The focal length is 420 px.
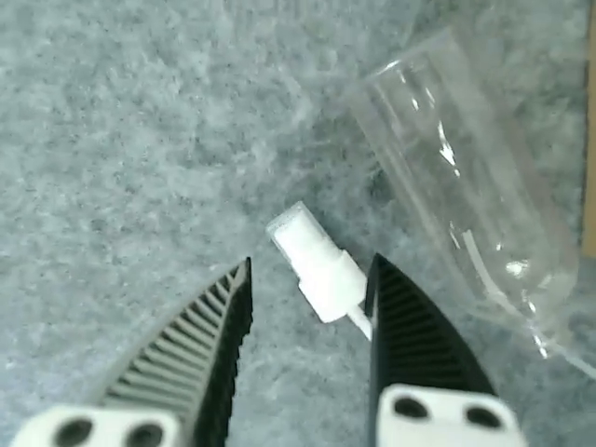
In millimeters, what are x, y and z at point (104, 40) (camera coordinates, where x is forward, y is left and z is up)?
(147, 67, 65)

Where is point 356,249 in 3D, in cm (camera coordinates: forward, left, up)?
(15.6, -2.2, -0.8)

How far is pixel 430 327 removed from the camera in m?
0.098

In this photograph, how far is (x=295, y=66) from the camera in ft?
0.480

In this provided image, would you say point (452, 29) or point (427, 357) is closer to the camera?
point (427, 357)

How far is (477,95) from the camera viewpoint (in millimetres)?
146

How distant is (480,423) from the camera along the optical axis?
0.073 m

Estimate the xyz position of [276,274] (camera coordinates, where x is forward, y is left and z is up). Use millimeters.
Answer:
(159, 8, -18)

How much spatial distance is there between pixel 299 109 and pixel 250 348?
0.093 m

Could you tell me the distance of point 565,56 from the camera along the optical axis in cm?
14.3

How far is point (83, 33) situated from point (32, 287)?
3.80 inches

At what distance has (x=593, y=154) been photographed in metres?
0.146

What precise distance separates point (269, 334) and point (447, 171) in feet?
0.296

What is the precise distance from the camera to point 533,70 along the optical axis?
14.4 cm

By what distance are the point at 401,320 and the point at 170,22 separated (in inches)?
4.87

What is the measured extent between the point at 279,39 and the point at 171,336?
0.104 meters

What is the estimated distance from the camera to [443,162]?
15.0 cm

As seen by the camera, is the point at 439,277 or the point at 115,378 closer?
the point at 115,378

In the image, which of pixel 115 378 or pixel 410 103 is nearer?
pixel 115 378

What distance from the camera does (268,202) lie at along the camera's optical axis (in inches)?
6.08

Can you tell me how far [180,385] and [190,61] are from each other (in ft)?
0.361
